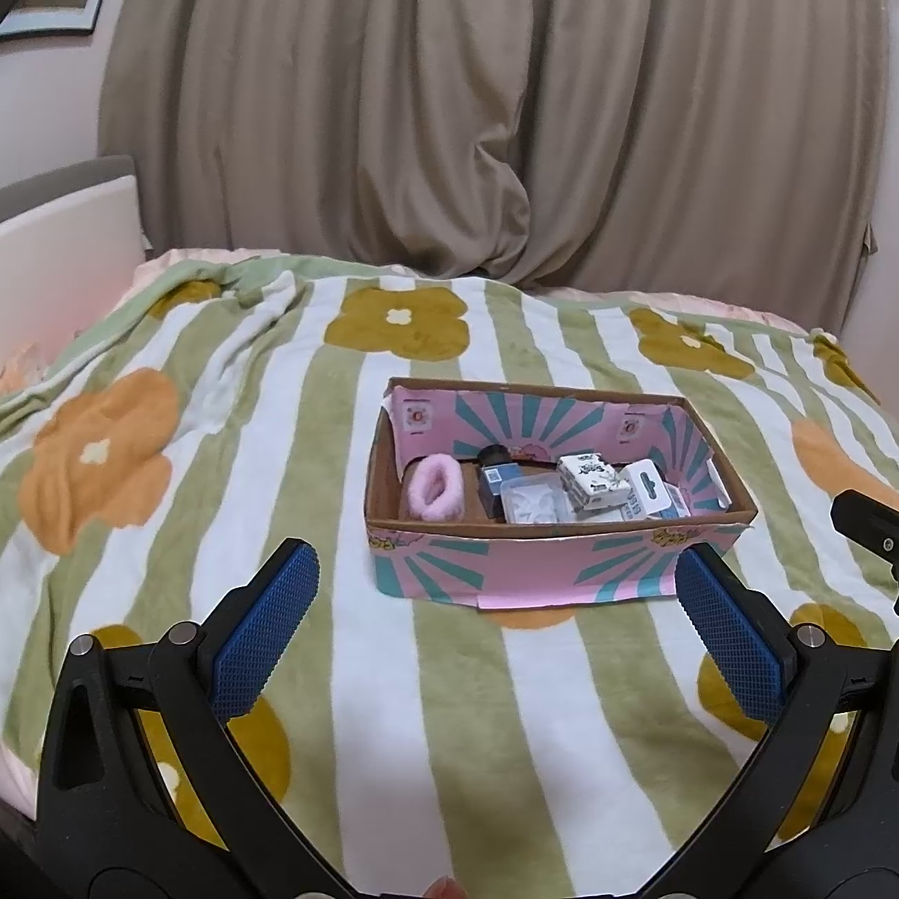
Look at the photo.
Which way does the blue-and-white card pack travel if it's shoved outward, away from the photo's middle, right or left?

right

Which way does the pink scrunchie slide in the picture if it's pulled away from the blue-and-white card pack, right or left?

left

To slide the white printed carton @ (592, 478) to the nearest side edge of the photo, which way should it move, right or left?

right

